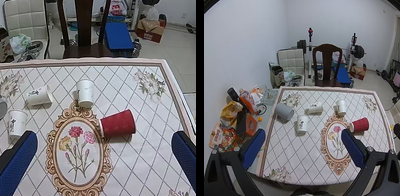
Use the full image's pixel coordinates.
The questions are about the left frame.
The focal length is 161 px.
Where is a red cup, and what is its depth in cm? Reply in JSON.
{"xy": [118, 123], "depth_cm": 49.9}
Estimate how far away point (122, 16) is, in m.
2.006
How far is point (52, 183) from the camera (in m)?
0.417
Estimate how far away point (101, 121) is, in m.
0.514
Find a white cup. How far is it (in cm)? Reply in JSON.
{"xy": [16, 124], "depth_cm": 47.3}
